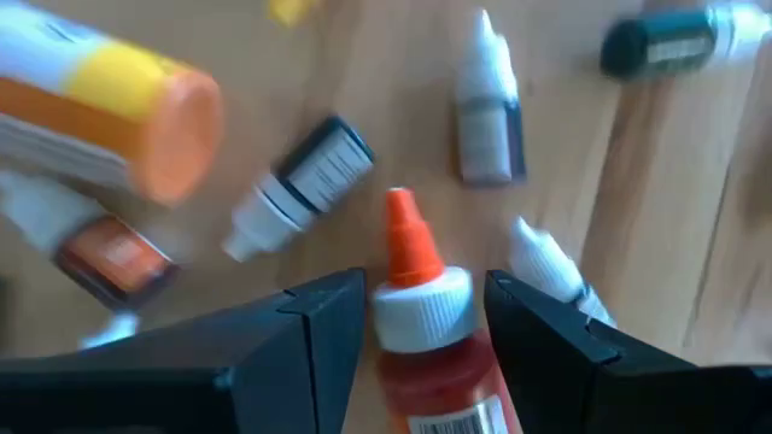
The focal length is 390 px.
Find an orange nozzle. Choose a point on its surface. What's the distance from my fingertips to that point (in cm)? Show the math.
Where the fingertips would meet: at (430, 285), depth ≈ 10.9 cm
Orange nozzle: at (416, 265), depth ≈ 10.0 cm
Ahead = object depth - fingertip depth = 10.0 - 10.9 = -0.9 cm
Right of the fingertips ≈ -0.4 cm
Down from the fingertips ≈ -0.7 cm
Straight-line distance = √(ahead² + right² + down²) = √((-0.9)² + (-0.4)² + (-0.7)²) = 1.2 cm
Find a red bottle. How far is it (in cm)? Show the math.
Location: (443, 386)
Edge pixels: (379, 336), (472, 305)
Size in the image = √((472 - 379)² + (336 - 305)²) = 98 px
True size ≈ 2.5 cm
Distance from the camera = focal length · true size / size in the image = 390 · 2.5 / 98 = 9.9 cm
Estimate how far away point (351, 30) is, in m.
0.118
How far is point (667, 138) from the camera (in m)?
0.130
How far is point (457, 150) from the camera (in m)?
0.123
